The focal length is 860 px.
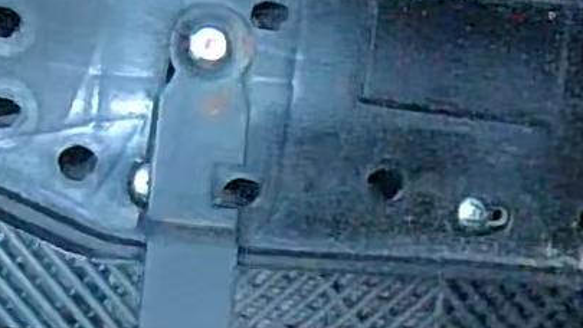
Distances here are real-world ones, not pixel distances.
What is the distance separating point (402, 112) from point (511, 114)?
40mm

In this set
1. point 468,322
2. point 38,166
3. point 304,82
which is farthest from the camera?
point 468,322

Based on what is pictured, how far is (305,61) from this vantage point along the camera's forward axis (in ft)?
0.93

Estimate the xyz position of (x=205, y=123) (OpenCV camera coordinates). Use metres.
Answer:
(-0.027, -0.013, 0.269)

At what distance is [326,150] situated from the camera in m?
0.29

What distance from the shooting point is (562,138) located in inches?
12.38

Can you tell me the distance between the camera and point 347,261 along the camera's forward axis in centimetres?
29.7

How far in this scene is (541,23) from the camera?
307 mm

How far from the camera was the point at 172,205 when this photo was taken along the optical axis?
266 millimetres

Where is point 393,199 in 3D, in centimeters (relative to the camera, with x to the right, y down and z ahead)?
(3.4, 1.2, 30.1)

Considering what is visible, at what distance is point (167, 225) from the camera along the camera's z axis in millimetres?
266

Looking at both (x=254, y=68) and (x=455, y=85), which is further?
(x=455, y=85)

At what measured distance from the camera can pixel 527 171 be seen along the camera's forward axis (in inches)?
12.33

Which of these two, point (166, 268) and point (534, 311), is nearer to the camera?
point (166, 268)

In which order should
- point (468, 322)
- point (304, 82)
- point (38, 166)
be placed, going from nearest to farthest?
point (38, 166), point (304, 82), point (468, 322)

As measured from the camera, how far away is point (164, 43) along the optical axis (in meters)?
0.27

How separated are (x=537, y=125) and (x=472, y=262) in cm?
5.2

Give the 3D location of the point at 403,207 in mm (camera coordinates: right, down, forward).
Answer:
(37, 15, 302)

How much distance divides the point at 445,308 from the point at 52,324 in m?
0.14

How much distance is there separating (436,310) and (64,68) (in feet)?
0.50

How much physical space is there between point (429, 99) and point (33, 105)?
13.4 cm
